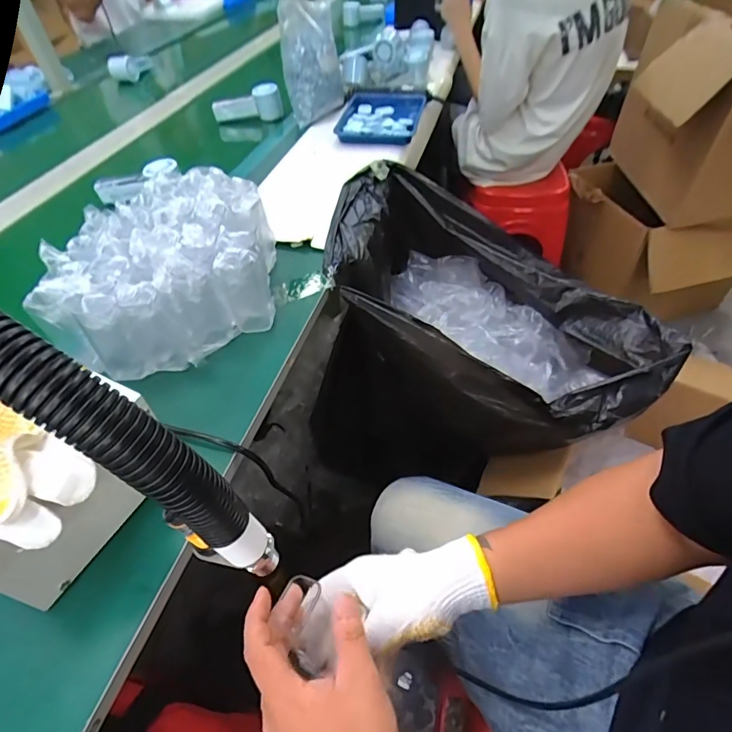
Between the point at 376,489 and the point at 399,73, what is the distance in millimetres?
1061

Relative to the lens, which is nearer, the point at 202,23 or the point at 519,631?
the point at 519,631

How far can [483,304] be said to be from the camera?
2.597ft

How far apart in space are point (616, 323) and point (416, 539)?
0.50 m

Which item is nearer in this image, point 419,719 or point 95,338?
point 95,338

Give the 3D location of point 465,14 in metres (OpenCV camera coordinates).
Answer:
(0.273, -0.969, 1.234)

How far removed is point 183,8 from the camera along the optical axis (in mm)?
1919

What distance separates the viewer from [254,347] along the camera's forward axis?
0.56 meters

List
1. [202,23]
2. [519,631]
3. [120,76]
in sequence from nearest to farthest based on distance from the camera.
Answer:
1. [519,631]
2. [120,76]
3. [202,23]

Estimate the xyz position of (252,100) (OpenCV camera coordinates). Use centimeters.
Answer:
(-26.0, -60.8, 102.6)

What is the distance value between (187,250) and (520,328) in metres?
0.53

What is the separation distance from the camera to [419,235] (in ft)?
2.93

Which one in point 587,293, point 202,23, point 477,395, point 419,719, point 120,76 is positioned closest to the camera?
point 477,395

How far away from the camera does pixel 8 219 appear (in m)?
1.08

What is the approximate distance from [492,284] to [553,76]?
0.65m

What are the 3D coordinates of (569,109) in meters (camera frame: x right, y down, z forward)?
(0.523, -0.658, 1.151)

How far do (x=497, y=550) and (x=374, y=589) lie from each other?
0.372ft

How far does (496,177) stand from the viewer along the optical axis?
1.28 m

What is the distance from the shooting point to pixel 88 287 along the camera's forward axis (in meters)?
0.48

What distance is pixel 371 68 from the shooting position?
3.690ft

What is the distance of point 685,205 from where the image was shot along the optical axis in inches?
46.16

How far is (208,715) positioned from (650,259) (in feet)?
4.71

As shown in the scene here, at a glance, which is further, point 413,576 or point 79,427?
point 413,576
